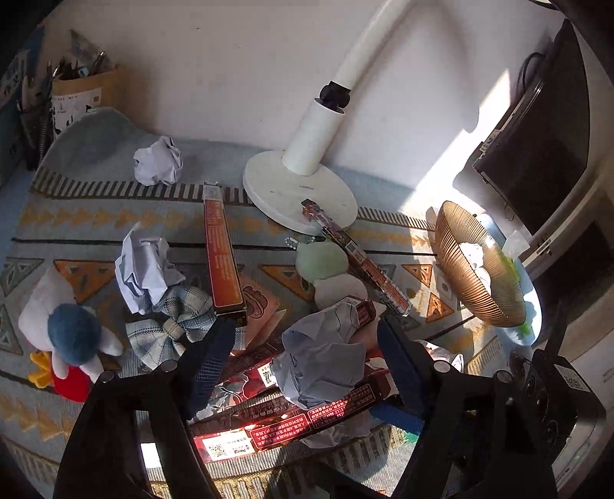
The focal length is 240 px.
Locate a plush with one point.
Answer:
(65, 329)

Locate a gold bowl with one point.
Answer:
(476, 264)

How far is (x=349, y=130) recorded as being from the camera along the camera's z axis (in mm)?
348

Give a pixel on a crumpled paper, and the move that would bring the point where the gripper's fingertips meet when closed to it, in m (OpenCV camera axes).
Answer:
[322,361], offset (0.008, 0.011, -0.035)

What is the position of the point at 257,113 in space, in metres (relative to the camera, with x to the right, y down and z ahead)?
(-0.067, -0.203, 0.287)

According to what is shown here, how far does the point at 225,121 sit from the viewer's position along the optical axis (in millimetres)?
282

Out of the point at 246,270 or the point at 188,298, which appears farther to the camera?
the point at 246,270

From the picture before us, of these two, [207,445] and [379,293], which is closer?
[207,445]

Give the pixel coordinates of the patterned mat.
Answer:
(96, 222)

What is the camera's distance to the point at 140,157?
0.576ft

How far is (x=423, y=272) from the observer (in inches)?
12.64

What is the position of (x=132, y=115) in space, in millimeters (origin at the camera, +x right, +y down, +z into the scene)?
(-238, -194, 217)

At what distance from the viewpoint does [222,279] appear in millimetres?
135

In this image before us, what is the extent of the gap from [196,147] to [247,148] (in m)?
0.078

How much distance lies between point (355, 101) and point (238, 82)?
0.580ft

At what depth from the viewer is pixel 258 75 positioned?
238 millimetres

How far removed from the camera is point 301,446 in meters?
0.128

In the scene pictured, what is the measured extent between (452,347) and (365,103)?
1.249 ft

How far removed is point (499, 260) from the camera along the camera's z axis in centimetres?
39.0

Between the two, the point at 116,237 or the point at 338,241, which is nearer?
the point at 116,237

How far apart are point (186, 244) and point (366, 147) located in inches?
13.56
